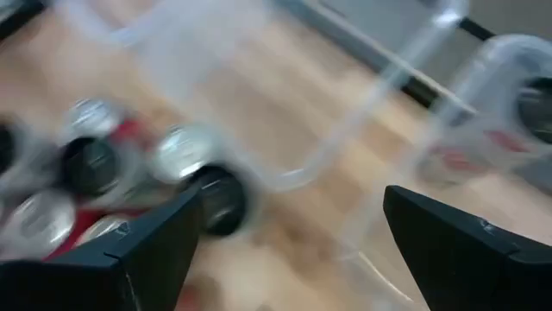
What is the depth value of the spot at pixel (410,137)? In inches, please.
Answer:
approx. 14.5 in
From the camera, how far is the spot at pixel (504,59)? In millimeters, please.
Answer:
approx. 233 mm
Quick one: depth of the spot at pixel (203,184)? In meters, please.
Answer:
approx. 0.208 m
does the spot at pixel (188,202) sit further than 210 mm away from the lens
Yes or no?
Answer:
no
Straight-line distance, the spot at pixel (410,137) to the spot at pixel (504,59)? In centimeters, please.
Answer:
approx. 14.8 cm
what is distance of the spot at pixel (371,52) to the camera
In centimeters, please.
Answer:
approx. 40.5 cm
